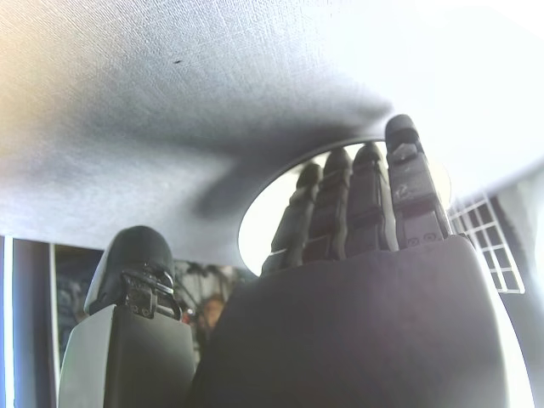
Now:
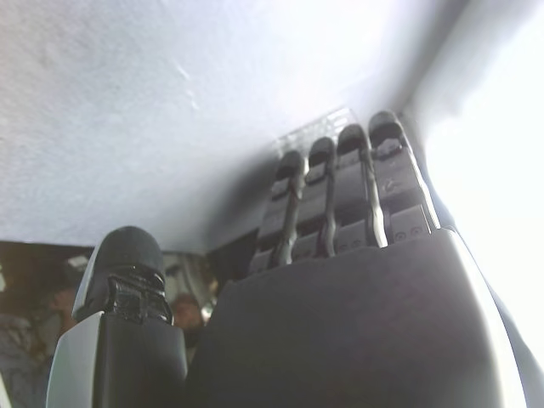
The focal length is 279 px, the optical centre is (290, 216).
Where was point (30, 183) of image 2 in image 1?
[168, 214]
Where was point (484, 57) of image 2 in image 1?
out of view
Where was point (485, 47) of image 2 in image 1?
out of view
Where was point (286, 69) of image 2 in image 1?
[462, 148]
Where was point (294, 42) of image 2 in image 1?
[490, 127]
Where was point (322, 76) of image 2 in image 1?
[489, 157]
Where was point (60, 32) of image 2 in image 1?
[283, 102]
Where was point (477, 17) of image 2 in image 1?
out of view
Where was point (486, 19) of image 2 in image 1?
out of view
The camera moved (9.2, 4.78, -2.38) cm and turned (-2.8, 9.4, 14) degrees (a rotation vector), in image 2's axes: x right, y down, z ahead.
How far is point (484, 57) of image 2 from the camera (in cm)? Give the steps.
Same point in image 1: out of view, so can't triangulate
Estimated depth ≈ 34.7 cm
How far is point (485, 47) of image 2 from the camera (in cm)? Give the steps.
Same point in image 1: out of view, so can't triangulate
Estimated depth ≈ 33.8 cm
